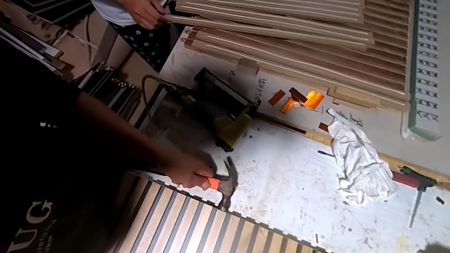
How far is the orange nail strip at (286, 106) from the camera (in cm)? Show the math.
Endpoints: (292, 98), (281, 112)
True size ~ 4.7 cm
Size in pixels = sqrt((292 - 281)**2 + (112 - 98)**2) = 18 px
Focal length ~ 200 px
Distance from the camera = focal length * true size / size in pixels = 200 * 4.7 / 18 = 52.2 cm
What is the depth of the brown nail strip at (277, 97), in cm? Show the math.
Endpoints: (283, 91), (270, 104)
True size ~ 4.9 cm
Size in pixels = sqrt((283 - 270)**2 + (104 - 91)**2) = 18 px
Distance from the camera = focal length * true size / size in pixels = 200 * 4.9 / 18 = 54.4 cm
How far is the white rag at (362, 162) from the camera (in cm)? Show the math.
Endpoints: (332, 109), (357, 204)
True size ~ 22.5 cm
Size in pixels = sqrt((357 - 332)**2 + (204 - 109)**2) = 98 px
Distance from the camera = focal length * true size / size in pixels = 200 * 22.5 / 98 = 45.9 cm
